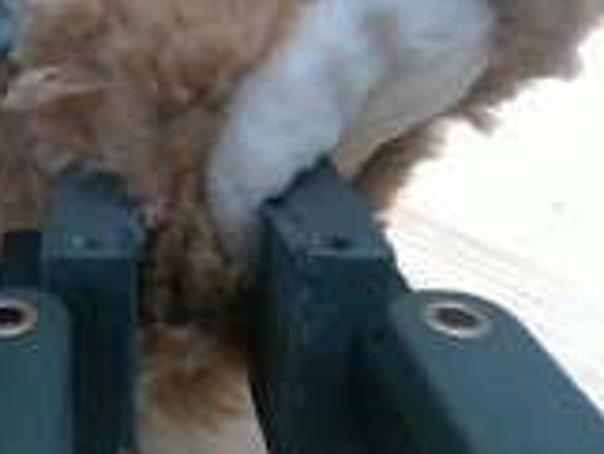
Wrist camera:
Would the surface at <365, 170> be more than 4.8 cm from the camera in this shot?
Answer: Yes.
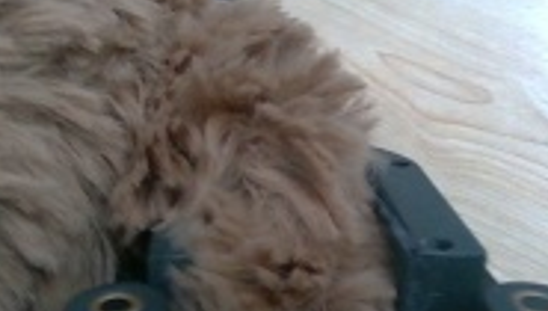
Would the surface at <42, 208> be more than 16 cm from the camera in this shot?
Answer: No.
